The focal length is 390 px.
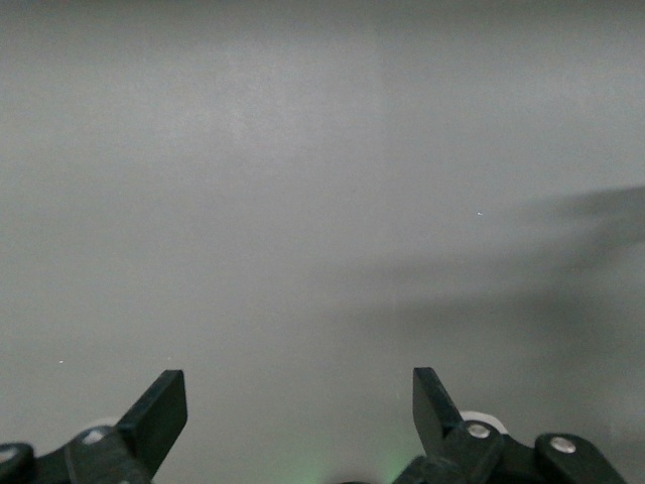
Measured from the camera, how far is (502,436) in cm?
10.4

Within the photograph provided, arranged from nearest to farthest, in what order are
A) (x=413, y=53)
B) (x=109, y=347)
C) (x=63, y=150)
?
(x=413, y=53), (x=63, y=150), (x=109, y=347)

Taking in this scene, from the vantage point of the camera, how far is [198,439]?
679mm

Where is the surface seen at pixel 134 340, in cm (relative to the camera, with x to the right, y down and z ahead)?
(-31.8, 15.6, 64.5)

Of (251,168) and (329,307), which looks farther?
(329,307)

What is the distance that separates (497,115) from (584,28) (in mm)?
157

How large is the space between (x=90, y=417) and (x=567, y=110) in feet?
3.00

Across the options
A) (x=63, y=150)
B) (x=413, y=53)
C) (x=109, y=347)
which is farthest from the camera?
(x=109, y=347)

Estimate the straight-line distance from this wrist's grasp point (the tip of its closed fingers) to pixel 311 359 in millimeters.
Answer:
495

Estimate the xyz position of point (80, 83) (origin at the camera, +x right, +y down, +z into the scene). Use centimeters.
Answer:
(-35.9, -23.9, 56.6)

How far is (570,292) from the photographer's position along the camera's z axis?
1.997 feet

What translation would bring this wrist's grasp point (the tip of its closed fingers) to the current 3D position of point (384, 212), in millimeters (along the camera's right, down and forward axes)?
(99, -114, 427)

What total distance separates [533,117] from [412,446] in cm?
56.2

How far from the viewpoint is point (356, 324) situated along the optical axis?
62.8cm

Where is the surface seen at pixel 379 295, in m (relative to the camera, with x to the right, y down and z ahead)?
(0.085, 0.078, 0.618)

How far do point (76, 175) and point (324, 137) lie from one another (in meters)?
0.38

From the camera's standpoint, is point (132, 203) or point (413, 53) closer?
point (413, 53)

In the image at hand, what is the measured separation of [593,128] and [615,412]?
468 mm

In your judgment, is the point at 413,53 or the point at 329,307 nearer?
the point at 413,53

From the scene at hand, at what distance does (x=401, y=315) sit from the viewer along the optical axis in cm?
62.3

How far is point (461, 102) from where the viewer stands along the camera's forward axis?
557mm

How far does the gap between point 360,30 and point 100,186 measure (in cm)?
44.9

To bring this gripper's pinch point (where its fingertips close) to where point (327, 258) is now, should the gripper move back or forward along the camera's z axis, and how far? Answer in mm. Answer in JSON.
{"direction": "forward", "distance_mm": 444}

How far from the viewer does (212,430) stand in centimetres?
67.5

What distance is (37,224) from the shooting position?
2.002 feet

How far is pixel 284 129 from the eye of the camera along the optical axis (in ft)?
1.87

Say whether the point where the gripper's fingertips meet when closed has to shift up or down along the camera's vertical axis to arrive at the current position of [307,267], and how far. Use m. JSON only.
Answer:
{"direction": "up", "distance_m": 0.029}
